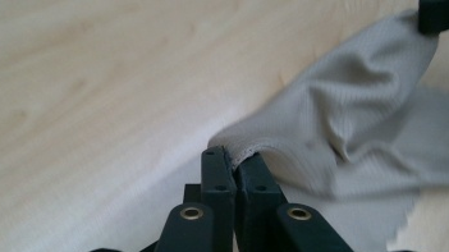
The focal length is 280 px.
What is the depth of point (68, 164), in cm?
18.3
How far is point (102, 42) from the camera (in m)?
0.246
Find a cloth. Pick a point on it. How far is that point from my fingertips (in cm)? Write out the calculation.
Where the fingertips would meet: at (224, 172), depth ≈ 11.4 cm
Cloth: at (360, 136), depth ≈ 20.0 cm
Forward = object depth - fingertip depth = 20.0 - 11.4 = 8.6 cm
Right of the fingertips ≈ 10.5 cm
Down from the fingertips ≈ -2.0 cm
Distance = √(forward² + right² + down²) = √(8.6² + 10.5² + (-2.0)²) = 13.7 cm
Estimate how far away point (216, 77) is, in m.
0.236
